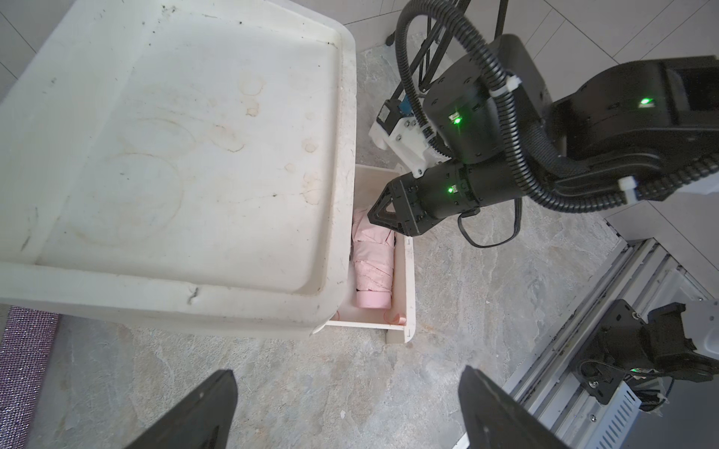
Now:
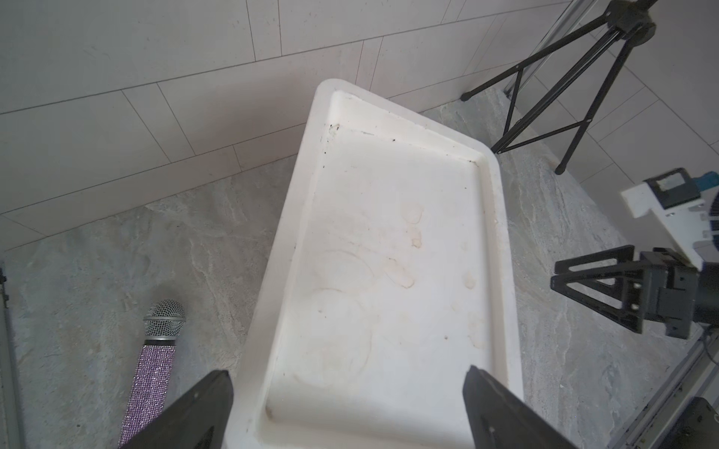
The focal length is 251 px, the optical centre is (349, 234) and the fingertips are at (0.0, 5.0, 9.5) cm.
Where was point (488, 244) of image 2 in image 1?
[336, 113]
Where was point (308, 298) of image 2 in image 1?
[110, 161]
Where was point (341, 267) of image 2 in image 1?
[156, 133]
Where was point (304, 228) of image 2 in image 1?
[115, 98]
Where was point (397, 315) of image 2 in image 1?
[218, 175]
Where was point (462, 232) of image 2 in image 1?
[309, 103]
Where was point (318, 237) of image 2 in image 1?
[131, 106]
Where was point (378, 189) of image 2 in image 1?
[213, 65]
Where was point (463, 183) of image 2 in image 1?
[317, 62]
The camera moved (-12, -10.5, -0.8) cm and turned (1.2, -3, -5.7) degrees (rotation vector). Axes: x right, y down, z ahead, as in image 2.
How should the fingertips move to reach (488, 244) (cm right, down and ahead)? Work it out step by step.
Same point in image 1: (336, 113)
Lens distortion: small
Corrected for the turn = (336, 113) rotated by (-1.2, 3, 5.7) degrees = (361, 119)
Shift in x = 361 − 488 = -127 px
Pixels from centre = 361 − 349 = 12 px
Depth = (focal length × move right − pixels from centre × move ahead) ÷ shift = (251 × (-12) − 12 × (-0.8)) ÷ (-127) = (-3012 − (-9.6)) ÷ (-127) = -3002.4 ÷ (-127) = 23.6 cm
Right of the camera = (x − centre x) × depth ÷ focal length = (488 − 349) × 23.6 ÷ 251 = 13.1 cm
Down from the camera = (y − centre y) × depth ÷ focal length = (244 − 234) × 23.6 ÷ 251 = 0.9 cm
From the fingertips = (right, down, depth) − fingertips = (13.1, 0.9, 23.6) − (0.0, 5.0, 9.5) = (13.1, -4.1, 14.1) cm
Between the fingers? no
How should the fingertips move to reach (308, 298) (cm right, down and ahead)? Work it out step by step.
Same point in image 1: (110, 161)
Lens distortion: small
Corrected for the turn = (110, 161) rotated by (-1.2, 3, 5.7) degrees = (143, 148)
Shift in x = 143 − 308 = -165 px
Pixels from centre = 143 − 349 = -206 px
Depth = (focal length × move right − pixels from centre × move ahead) ÷ shift = (251 × (-12) − (-206) × (-0.8)) ÷ (-165) = (-3012 − 164.8) ÷ (-165) = -3176.8 ÷ (-165) = 19.3 cm
Right of the camera ≈ -3.1 cm
Down from the camera ≈ 4.5 cm
From the fingertips = (right, down, depth) − fingertips = (-3.1, 4.5, 19.3) − (0.0, 5.0, 9.5) = (-3.1, -0.5, 9.8) cm
Between the fingers? no
